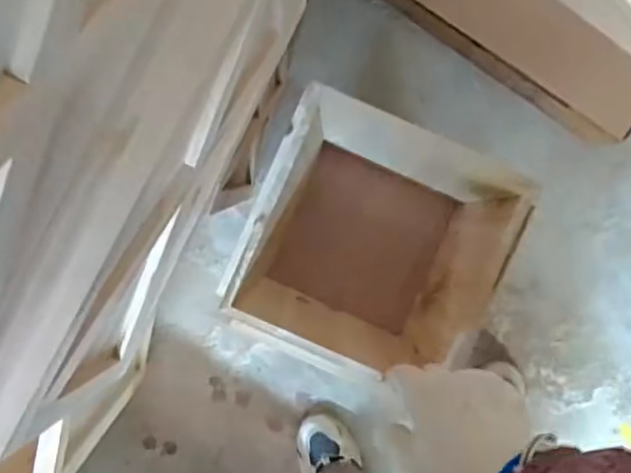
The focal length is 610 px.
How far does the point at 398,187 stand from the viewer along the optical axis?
73.6 centimetres

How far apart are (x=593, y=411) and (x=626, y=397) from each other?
2.24 inches

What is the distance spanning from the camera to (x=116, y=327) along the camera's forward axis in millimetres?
493

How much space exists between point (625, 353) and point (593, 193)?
261mm

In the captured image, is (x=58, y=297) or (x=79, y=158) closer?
(x=79, y=158)

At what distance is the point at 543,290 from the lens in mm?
938

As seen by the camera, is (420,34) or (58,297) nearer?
(58,297)

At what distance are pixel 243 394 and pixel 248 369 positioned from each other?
0.136ft

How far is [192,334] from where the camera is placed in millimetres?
950

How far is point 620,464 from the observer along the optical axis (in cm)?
31.5

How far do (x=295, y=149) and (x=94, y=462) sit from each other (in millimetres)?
674

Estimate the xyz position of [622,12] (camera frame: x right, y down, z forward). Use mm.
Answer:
(383, -279, 761)

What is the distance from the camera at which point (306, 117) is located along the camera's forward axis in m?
0.574

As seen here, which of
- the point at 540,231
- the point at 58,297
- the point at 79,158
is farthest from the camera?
the point at 540,231

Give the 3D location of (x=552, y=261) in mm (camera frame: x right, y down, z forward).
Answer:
(359, 38, 925)

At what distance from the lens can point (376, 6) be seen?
92.0cm

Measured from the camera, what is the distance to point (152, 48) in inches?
12.50

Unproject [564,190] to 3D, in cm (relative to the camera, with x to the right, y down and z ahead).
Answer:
(36.4, -6.8, 89.5)

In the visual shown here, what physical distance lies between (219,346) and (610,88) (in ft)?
2.266

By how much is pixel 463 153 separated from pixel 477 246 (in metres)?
0.101

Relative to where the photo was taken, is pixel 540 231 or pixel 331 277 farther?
pixel 540 231

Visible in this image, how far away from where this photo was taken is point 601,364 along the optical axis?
95.2 cm

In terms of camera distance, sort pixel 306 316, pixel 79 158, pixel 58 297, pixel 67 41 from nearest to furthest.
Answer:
1. pixel 67 41
2. pixel 79 158
3. pixel 58 297
4. pixel 306 316
